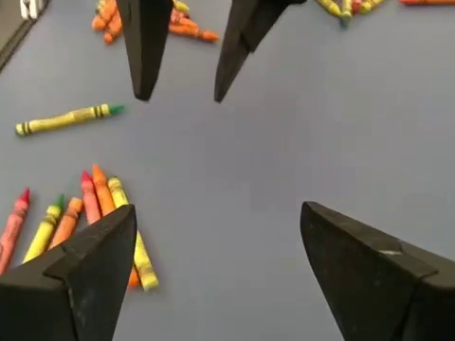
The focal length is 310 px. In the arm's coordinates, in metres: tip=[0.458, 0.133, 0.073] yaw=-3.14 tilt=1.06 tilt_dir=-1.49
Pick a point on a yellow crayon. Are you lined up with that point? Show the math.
Yellow crayon: at (148, 278)
Going straight down, the gripper lands at: (226, 290)
Gap right in the image ≈ -0.041 m
Gap up in the image ≈ 0.005 m
Image right, in the arm's axes = (cos(yaw), sin(yaw)) = (cos(-3.14), sin(-3.14)) = (-1.000, -0.002)
Image up, in the arm's axes = (-sin(yaw), cos(yaw)) = (0.002, -1.000)
Move = gap right * image right + gap up * image up = -0.041 * (-1.000, -0.002) + 0.005 * (0.002, -1.000) = (0.041, -0.005) m
New position = tip + move = (0.458, 0.133) + (0.041, -0.005) = (0.499, 0.128) m
Length of the move = sqrt(0.041^2 + (-0.005)^2) = 0.041 m
Lined up (within 0.02 m)? 0.041 >= 0.02, so no
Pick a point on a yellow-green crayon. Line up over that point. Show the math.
Yellow-green crayon: at (100, 112)
Going straight down, the gripper lands at: (226, 290)
Gap right in the image ≈ -0.095 m
Gap up in the image ≈ 0.144 m
Image right, in the arm's axes = (cos(yaw), sin(yaw)) = (cos(-3.14), sin(-3.14)) = (-1.000, -0.002)
Image up, in the arm's axes = (-sin(yaw), cos(yaw)) = (0.002, -1.000)
Move = gap right * image right + gap up * image up = -0.095 * (-1.000, -0.002) + 0.144 * (0.002, -1.000) = (0.095, -0.144) m
New position = tip + move = (0.458, 0.133) + (0.095, -0.144) = (0.553, -0.011) m
Length of the move = sqrt(0.095^2 + (-0.144)^2) = 0.173 m
Lined up to begin with (within 0.02 m)? 0.173 >= 0.02, so no
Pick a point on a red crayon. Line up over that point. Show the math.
Red crayon: at (5, 249)
Going straight down, the gripper lands at: (226, 290)
Gap right in the image ≈ -0.133 m
Gap up in the image ≈ 0.026 m
Image right, in the arm's axes = (cos(yaw), sin(yaw)) = (cos(-3.14), sin(-3.14)) = (-1.000, -0.002)
Image up, in the arm's axes = (-sin(yaw), cos(yaw)) = (0.002, -1.000)
Move = gap right * image right + gap up * image up = -0.133 * (-1.000, -0.002) + 0.026 * (0.002, -1.000) = (0.133, -0.026) m
New position = tip + move = (0.458, 0.133) + (0.133, -0.026) = (0.591, 0.107) m
Length of the move = sqrt(0.133^2 + (-0.026)^2) = 0.136 m
Lined up to begin with (within 0.02 m)? 0.136 >= 0.02, so no
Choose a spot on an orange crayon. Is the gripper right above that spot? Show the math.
Orange crayon: at (66, 227)
Going straight down, the gripper lands at: (226, 290)
Gap right in the image ≈ -0.096 m
Gap up in the image ≈ 0.038 m
Image right, in the arm's axes = (cos(yaw), sin(yaw)) = (cos(-3.14), sin(-3.14)) = (-1.000, -0.002)
Image up, in the arm's axes = (-sin(yaw), cos(yaw)) = (0.002, -1.000)
Move = gap right * image right + gap up * image up = -0.096 * (-1.000, -0.002) + 0.038 * (0.002, -1.000) = (0.096, -0.038) m
New position = tip + move = (0.458, 0.133) + (0.096, -0.038) = (0.554, 0.095) m
Length of the move = sqrt(0.096^2 + (-0.038)^2) = 0.103 m
Lined up (within 0.02 m)? 0.103 >= 0.02, so no
